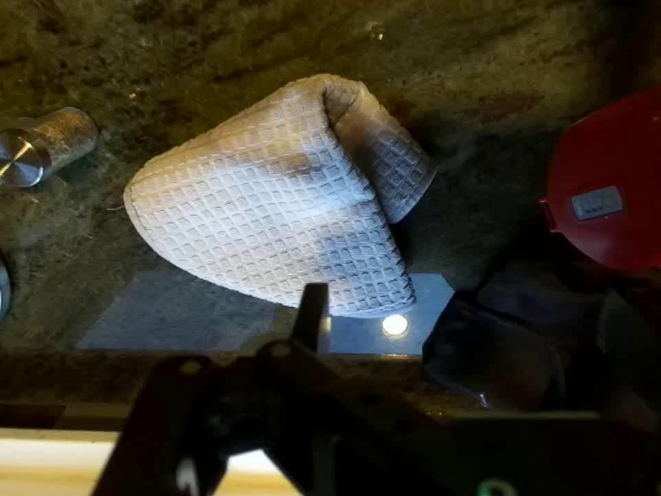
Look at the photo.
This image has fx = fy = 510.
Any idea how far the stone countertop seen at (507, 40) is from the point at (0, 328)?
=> About 25.1 inches
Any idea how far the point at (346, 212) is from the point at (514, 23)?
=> About 8.1 inches
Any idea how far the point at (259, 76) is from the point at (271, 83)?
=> About 0.4 inches
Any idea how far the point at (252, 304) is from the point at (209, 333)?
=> About 2.8 inches
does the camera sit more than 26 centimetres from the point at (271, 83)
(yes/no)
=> Yes
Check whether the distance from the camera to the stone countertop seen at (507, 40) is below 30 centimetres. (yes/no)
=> No
